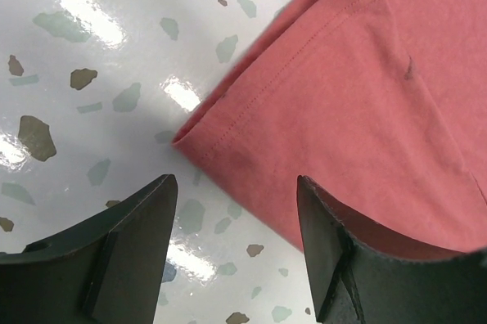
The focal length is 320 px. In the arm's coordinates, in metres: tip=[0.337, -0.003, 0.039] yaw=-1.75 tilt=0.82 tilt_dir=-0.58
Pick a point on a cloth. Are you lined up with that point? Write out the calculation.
Cloth: at (372, 91)
Where the gripper would land if it went straight down: (218, 170)
Gap right in the picture ≈ 0.109 m
Gap up in the picture ≈ 0.044 m
Picture right, in the arm's axes = (cos(yaw), sin(yaw)) = (cos(-1.75), sin(-1.75)) = (-0.178, -0.984)
Picture up, in the arm's axes = (-sin(yaw), cos(yaw)) = (0.984, -0.178)
Move = gap right · picture right + gap up · picture up = 0.109 · (-0.178, -0.984) + 0.044 · (0.984, -0.178) = (0.024, -0.115) m
Target = tip + move = (0.337, -0.003) + (0.024, -0.115) = (0.361, -0.118) m
Length of the move = √(0.024² + (-0.115)²) = 0.117 m
Lined up (within 0.02 m)? 0.117 ≥ 0.02, so no
